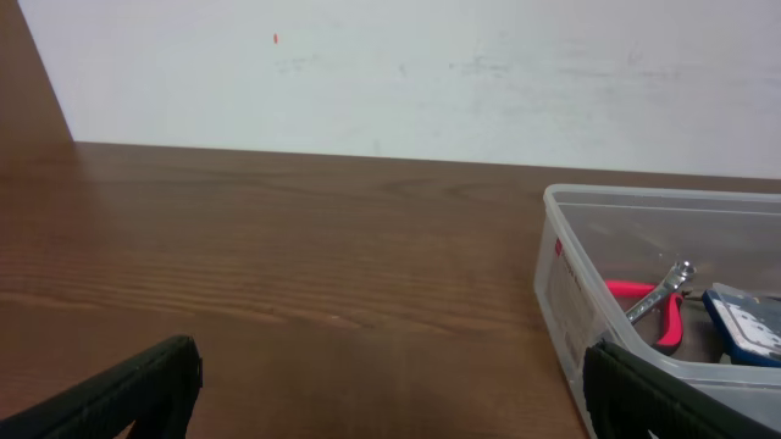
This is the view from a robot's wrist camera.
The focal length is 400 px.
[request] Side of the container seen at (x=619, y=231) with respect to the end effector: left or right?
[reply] right
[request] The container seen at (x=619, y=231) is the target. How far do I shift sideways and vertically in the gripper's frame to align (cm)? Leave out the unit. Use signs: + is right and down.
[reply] 19.6, 8.7
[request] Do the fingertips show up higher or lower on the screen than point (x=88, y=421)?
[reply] higher
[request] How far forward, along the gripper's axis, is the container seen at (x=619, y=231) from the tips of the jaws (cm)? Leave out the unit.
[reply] 23.3
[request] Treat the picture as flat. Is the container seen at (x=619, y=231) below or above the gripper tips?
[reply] above
